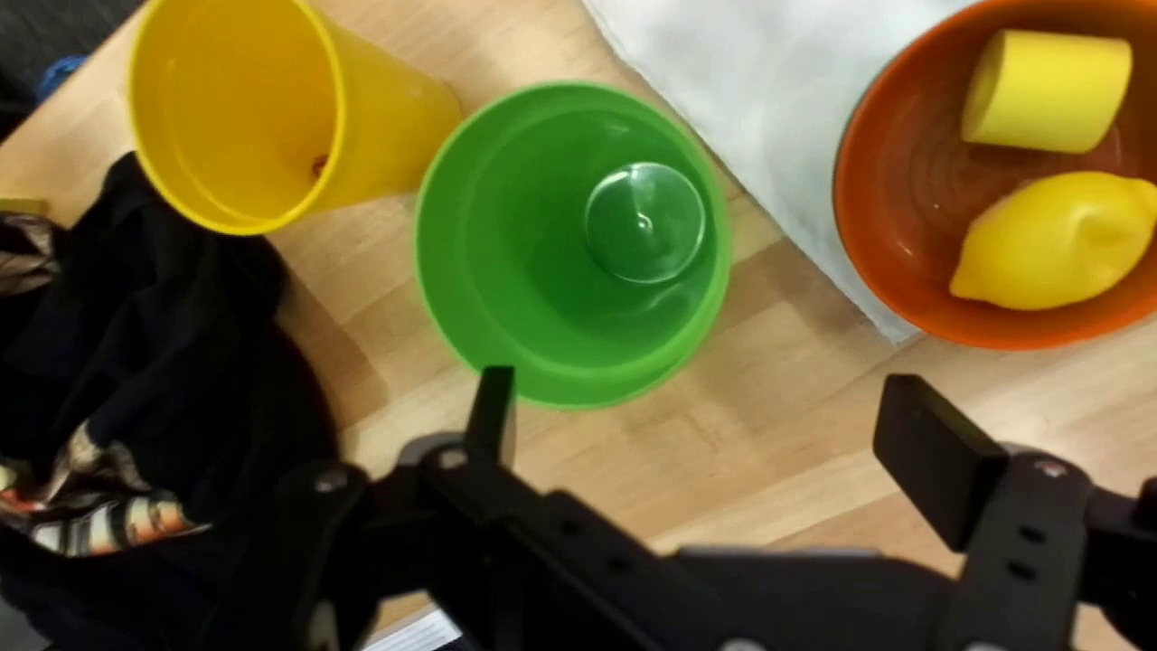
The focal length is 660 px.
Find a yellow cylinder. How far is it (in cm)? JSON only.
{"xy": [1049, 90], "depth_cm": 21.1}
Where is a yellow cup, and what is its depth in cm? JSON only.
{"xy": [398, 127], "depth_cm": 25.6}
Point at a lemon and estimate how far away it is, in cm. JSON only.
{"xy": [1054, 244], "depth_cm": 21.7}
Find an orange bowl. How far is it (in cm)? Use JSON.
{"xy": [904, 225], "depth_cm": 26.6}
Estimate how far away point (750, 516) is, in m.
0.336
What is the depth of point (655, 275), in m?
0.317
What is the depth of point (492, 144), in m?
0.195
